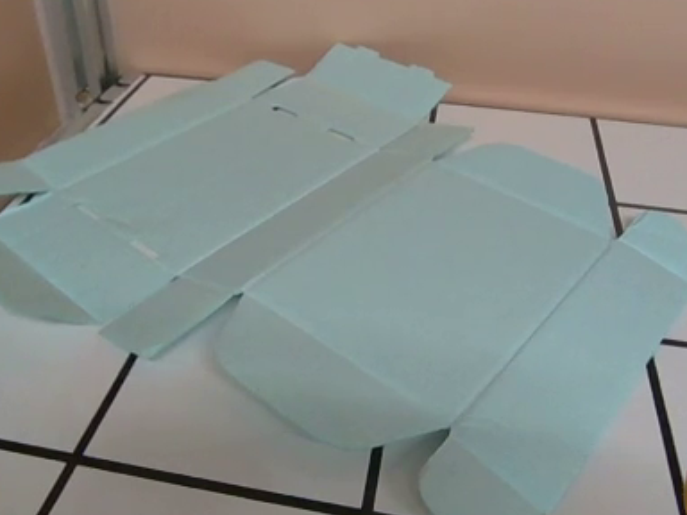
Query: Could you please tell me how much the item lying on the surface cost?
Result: Sorry, the photo can't show that.
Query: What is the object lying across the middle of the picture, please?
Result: It is an unfolded, flattened box made of paper or card.
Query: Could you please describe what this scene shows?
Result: A light blue-green box, unfolded and laid flat, rests on a white surface marked with black lines. Its creases, flaps and slots are visible. Behind it is a plain peach-coloured wall or panel, with part of a metal-looking frame at the upper left.
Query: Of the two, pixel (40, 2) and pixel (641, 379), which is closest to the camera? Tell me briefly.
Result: Pixel (641, 379) is the nearer one.
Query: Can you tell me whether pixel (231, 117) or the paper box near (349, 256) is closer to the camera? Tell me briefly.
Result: Pretty sure it's the paper box near (349, 256).
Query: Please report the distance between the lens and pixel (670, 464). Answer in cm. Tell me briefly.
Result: Around 25 cm.
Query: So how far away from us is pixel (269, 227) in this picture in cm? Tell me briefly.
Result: 35 cm, roughly.
